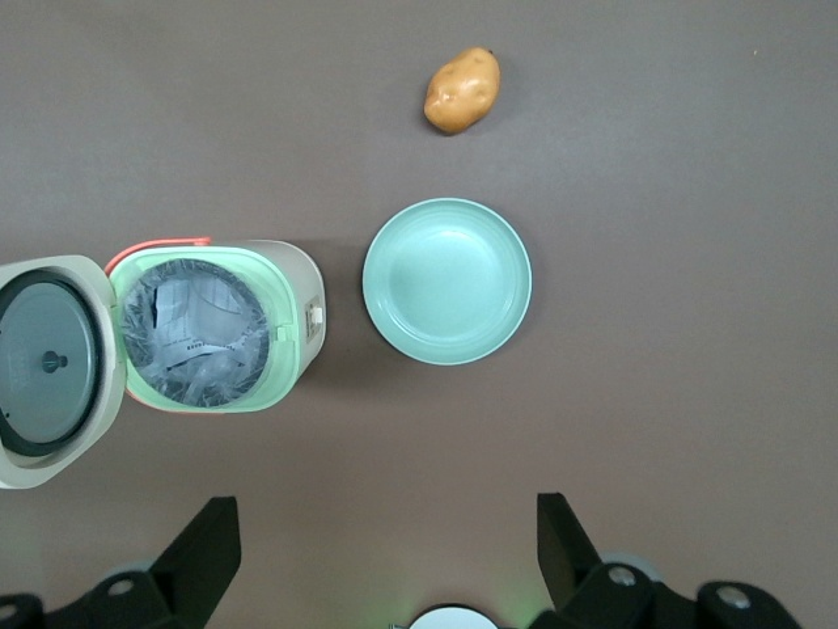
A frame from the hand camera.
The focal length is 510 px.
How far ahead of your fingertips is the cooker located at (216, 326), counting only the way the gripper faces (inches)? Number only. 12.1
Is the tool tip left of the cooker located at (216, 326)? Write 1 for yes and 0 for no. 0
